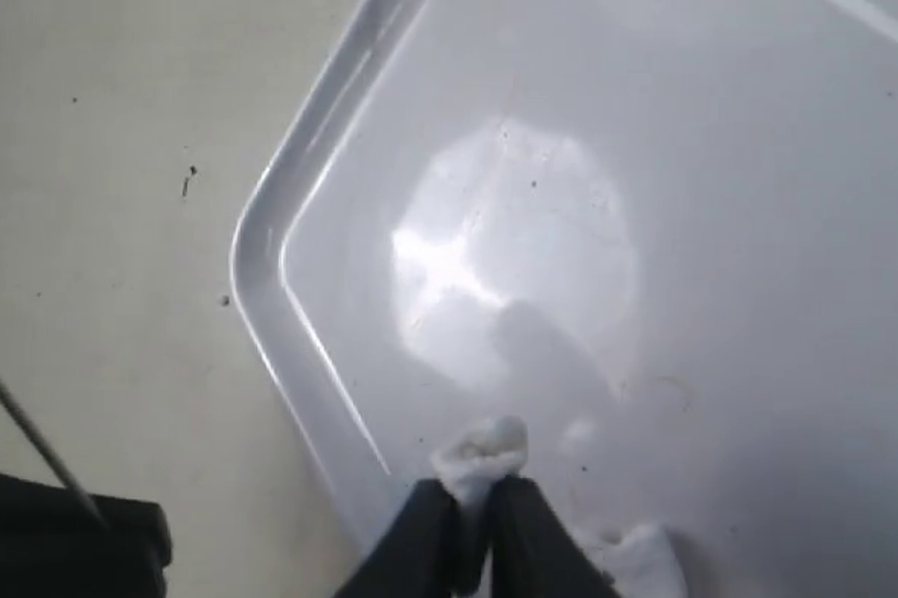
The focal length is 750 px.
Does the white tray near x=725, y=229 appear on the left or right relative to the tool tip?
From what I can see, right.
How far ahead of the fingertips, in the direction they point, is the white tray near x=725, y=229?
Estimated 2 inches.
